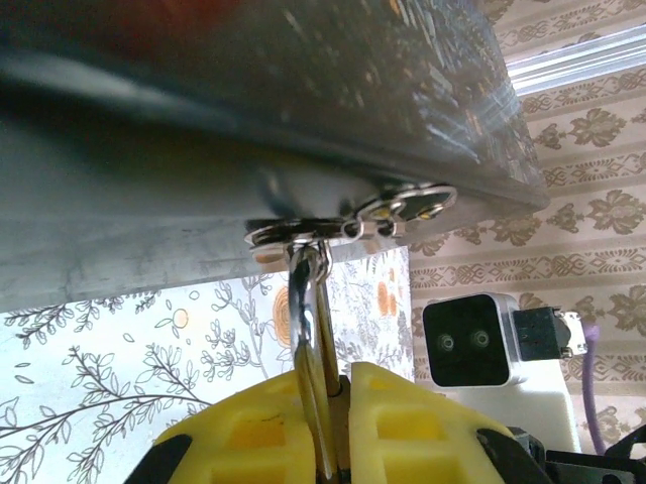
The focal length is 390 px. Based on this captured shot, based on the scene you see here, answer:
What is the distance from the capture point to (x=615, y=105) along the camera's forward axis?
23.60 inches

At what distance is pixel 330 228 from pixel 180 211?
3.0cm

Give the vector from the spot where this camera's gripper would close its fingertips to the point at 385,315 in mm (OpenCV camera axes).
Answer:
(67, 51, 367)

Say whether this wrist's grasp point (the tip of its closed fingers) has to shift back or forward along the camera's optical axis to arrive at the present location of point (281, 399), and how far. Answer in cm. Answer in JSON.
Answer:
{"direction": "back", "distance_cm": 1.9}

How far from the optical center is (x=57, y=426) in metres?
0.126

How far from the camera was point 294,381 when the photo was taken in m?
0.082

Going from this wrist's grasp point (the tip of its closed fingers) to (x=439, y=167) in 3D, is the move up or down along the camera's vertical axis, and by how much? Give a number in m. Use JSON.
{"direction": "up", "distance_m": 0.048}

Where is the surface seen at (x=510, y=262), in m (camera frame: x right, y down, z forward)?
(0.279, 0.030, 0.595)

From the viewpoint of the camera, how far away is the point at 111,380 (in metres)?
0.145

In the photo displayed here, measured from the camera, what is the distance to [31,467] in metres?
0.119

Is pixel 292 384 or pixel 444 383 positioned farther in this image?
pixel 444 383

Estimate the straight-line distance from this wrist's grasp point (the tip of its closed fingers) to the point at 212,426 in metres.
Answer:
0.035

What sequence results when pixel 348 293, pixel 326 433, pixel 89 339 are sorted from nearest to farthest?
pixel 326 433 → pixel 89 339 → pixel 348 293

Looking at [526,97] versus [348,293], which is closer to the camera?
[348,293]

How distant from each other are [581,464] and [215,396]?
0.518ft

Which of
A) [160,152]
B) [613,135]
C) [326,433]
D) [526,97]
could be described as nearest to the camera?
[160,152]

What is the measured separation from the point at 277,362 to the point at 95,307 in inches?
4.98

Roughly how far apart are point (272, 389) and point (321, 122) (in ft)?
0.178

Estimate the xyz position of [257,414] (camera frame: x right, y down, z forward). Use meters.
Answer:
(-0.012, 0.031, 0.071)

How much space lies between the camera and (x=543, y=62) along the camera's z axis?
0.638 meters

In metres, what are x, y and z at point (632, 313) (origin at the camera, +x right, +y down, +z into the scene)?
(0.402, 0.093, 0.511)

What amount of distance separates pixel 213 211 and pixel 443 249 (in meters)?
0.622

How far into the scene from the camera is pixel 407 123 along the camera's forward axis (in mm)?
65

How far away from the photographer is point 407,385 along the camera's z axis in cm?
7.9

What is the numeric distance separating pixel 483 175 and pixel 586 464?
0.129 meters

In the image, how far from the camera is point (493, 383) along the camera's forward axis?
0.564ft

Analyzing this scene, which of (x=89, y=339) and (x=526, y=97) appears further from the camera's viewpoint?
(x=526, y=97)
